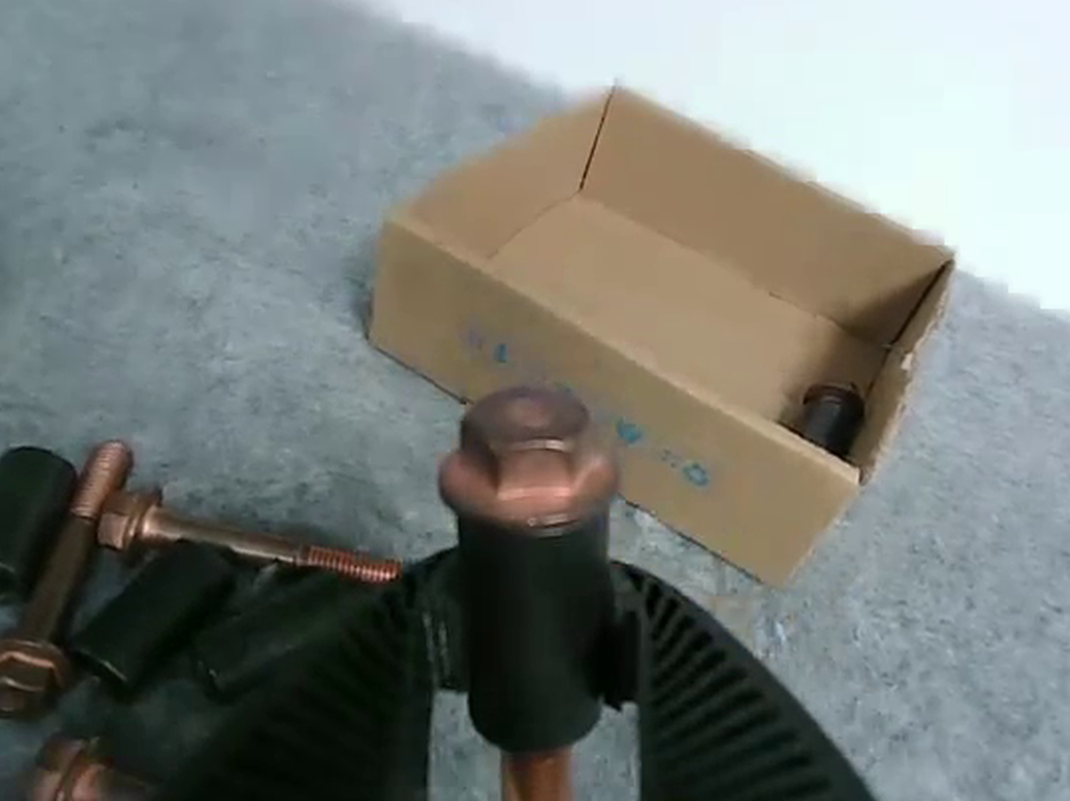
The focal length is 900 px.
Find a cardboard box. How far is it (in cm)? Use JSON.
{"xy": [626, 260], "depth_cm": 36.2}
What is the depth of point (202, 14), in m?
0.423
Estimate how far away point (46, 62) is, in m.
0.361
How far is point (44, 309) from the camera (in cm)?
26.7
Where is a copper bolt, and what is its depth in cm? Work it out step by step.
Position in the image: (72, 782)
Edge pixels: (28, 777), (130, 777)
Size in pixels = 130 - 28 = 102 px
Physical size ≈ 1.9 cm
Distance = focal length × physical size / size in pixels = 900 × 1.9 / 102 = 16.8 cm
